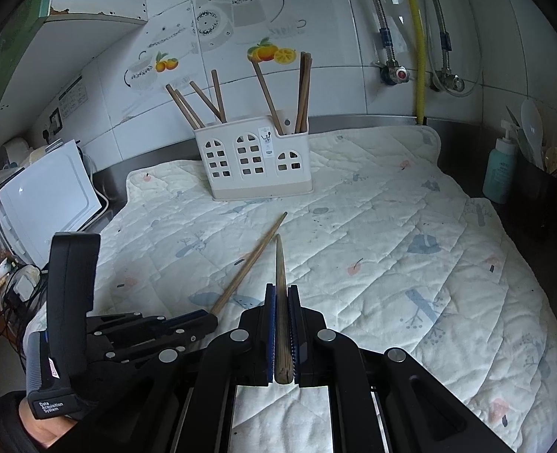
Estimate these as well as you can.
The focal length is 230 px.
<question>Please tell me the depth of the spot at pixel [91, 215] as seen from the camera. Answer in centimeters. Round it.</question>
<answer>52 centimeters</answer>
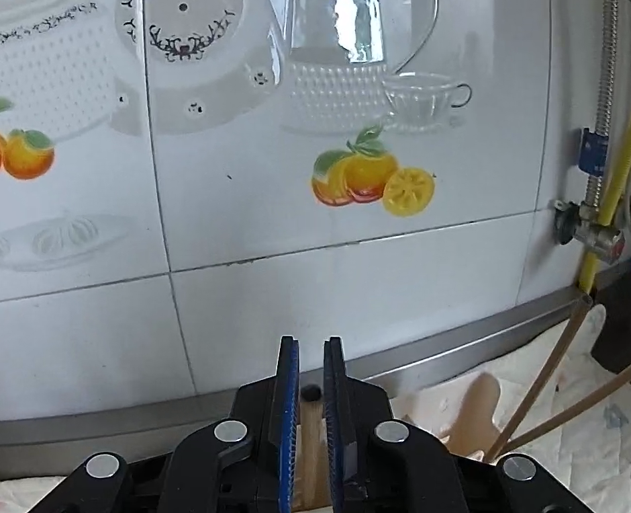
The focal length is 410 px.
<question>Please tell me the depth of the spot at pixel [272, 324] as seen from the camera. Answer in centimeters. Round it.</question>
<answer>30 centimeters</answer>
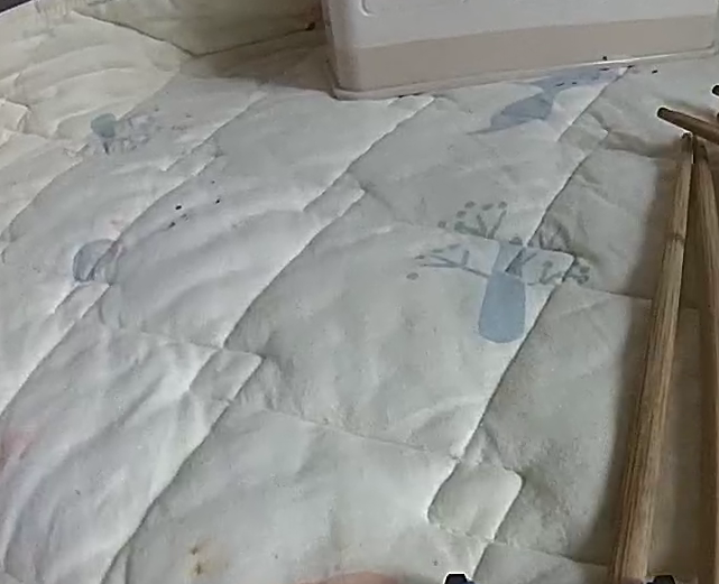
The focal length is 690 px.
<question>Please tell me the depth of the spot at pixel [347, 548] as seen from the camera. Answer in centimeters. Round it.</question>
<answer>13 centimeters</answer>
